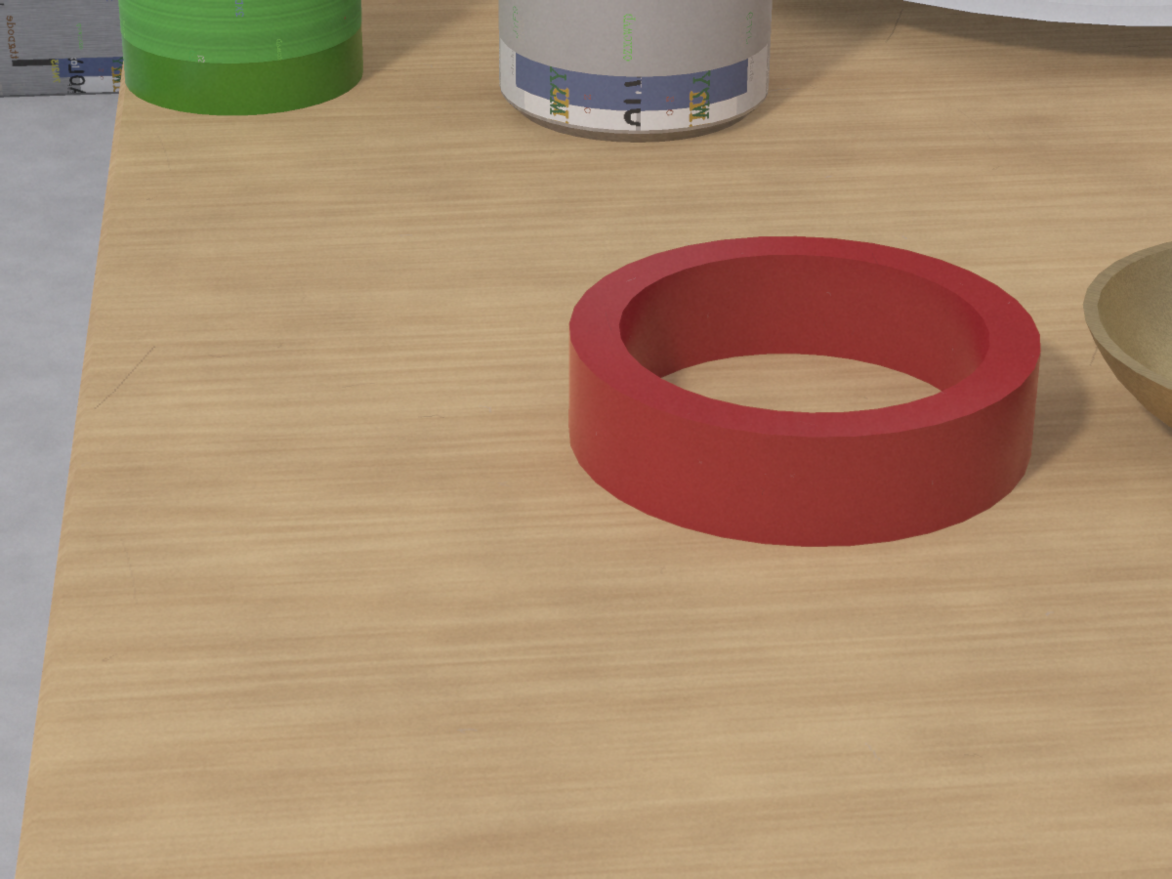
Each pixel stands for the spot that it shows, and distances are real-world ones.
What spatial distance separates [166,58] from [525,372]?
0.626 feet

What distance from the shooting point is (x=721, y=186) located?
679mm

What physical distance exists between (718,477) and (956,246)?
157mm

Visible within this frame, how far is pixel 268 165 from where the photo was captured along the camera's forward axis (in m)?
0.689

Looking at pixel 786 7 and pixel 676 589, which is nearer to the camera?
pixel 676 589

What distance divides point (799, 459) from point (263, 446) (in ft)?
0.381

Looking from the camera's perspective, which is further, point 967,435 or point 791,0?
point 791,0

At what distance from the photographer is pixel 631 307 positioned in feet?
1.837

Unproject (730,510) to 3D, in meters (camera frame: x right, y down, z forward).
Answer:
(0.028, 0.014, 0.515)

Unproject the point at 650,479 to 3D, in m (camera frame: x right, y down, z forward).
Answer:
(0.013, 0.008, 0.522)

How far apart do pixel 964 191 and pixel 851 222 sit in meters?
0.037

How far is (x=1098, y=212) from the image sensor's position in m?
0.665

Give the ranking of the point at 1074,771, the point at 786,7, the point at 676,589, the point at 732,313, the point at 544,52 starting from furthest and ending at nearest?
the point at 786,7
the point at 544,52
the point at 732,313
the point at 676,589
the point at 1074,771

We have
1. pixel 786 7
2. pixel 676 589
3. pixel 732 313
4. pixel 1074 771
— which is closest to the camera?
pixel 1074 771

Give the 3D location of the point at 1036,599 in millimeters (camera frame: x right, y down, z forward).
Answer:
(84, 30, 498)

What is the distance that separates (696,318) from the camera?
581mm

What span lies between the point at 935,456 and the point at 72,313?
6.259 feet

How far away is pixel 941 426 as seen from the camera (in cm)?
50.9

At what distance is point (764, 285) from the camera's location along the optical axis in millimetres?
583

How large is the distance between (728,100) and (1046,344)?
14.4 cm

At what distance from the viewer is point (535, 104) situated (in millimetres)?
708

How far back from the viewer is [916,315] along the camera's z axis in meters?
0.575
